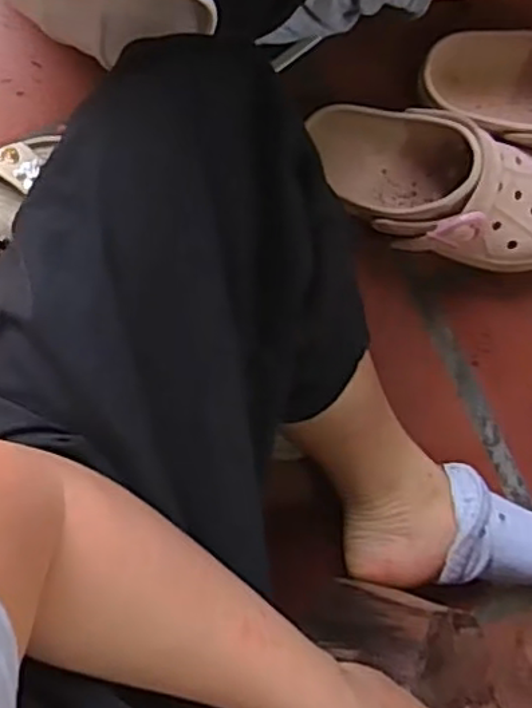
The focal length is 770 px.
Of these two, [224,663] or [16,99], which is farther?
[16,99]

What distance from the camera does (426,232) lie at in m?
0.609

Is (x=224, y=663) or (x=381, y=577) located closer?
(x=224, y=663)

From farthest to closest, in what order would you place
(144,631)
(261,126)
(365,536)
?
(365,536) > (261,126) > (144,631)

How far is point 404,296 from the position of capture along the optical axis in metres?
0.670

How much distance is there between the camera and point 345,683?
0.447m

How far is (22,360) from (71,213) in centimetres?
8.4

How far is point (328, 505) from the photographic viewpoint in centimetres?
65.1

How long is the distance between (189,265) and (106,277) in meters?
0.043

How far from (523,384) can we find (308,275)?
1.133 ft

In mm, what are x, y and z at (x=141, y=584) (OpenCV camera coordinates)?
(-56, 98, 355)

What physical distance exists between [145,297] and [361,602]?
0.309m

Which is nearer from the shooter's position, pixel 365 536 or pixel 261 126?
pixel 261 126

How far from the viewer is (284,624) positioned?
0.420 metres

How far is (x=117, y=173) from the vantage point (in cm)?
37.7

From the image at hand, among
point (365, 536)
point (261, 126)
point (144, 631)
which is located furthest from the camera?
point (365, 536)

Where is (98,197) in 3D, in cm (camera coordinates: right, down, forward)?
(-8.6, -8.0, 38.2)

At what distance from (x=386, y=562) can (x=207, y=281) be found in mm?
322

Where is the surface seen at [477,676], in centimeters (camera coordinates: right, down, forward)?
(13.6, 20.6, 56.4)

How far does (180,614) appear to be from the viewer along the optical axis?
37.2 centimetres

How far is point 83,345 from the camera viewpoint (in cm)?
39.5

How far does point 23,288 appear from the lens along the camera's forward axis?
0.402 m

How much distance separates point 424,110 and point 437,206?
0.284ft
